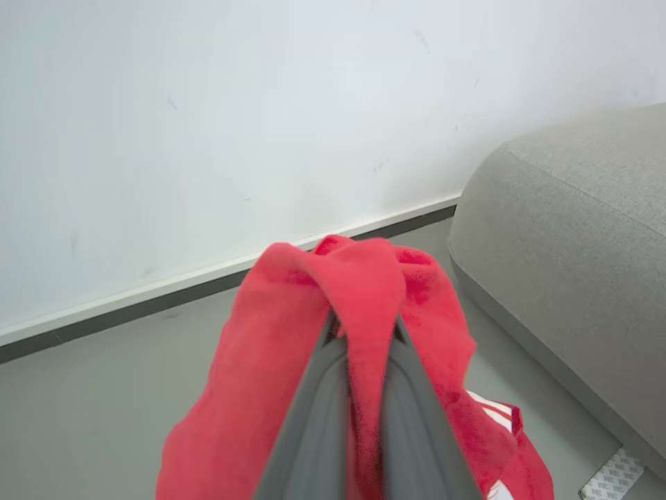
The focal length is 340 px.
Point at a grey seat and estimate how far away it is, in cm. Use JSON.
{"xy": [639, 264], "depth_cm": 38.4}
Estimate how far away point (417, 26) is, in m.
0.578
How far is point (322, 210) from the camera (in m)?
0.726
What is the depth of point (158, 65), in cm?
44.0
